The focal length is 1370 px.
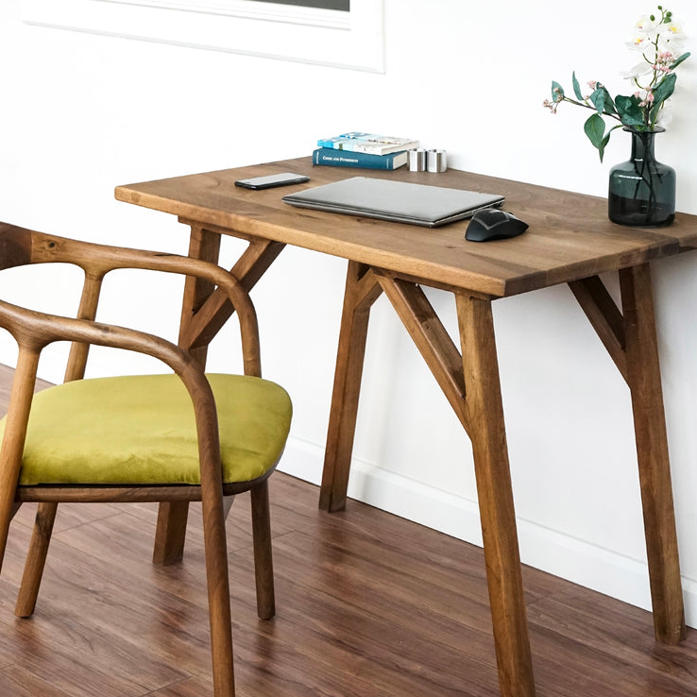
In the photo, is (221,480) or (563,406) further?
(563,406)

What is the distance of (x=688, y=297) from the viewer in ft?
8.05

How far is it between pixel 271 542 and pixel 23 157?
1667 mm

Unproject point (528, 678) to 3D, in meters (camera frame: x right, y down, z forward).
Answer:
(0.30, 0.54, 2.26)

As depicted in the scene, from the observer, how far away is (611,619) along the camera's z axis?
8.51 feet

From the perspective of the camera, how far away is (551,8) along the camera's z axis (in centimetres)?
255

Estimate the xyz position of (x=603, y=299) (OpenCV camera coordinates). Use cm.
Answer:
(45, -9, 239)

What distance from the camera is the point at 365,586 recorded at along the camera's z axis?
8.91ft

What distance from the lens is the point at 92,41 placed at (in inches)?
142

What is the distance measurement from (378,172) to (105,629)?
40.6 inches

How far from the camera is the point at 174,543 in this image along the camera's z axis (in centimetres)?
279

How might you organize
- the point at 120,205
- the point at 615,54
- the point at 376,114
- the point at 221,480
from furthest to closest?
the point at 120,205, the point at 376,114, the point at 615,54, the point at 221,480

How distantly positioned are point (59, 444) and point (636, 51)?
3.93 feet

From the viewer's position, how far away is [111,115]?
3.59 metres

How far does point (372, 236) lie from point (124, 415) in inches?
19.6

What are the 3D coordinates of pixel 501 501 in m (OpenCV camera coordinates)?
(0.24, 0.24, 2.19)

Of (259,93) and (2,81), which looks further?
(2,81)

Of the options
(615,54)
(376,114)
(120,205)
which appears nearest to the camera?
(615,54)

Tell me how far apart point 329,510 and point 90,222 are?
1.17m

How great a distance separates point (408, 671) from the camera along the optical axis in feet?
7.88

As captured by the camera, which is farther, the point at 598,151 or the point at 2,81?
the point at 2,81

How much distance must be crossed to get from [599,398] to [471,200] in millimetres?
501

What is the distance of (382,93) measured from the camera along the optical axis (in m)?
2.92
